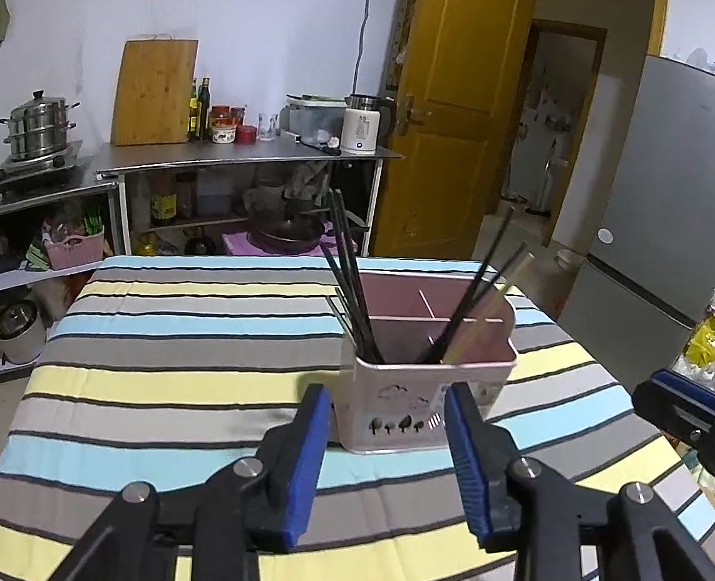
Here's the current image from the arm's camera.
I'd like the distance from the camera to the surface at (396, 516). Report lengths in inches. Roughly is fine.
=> 11
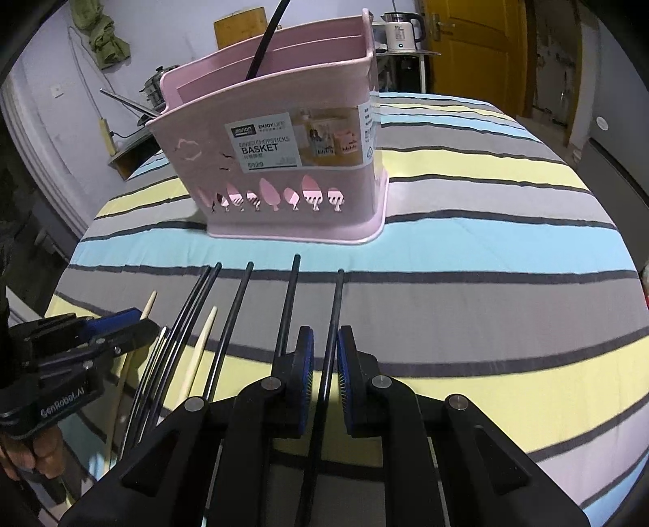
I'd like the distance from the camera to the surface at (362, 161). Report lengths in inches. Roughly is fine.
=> 5
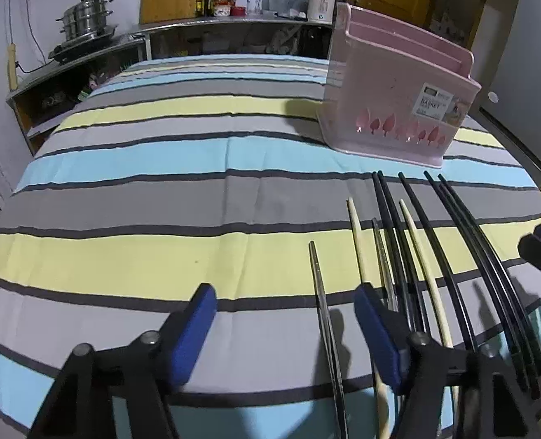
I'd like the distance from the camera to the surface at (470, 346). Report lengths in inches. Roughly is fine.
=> 4
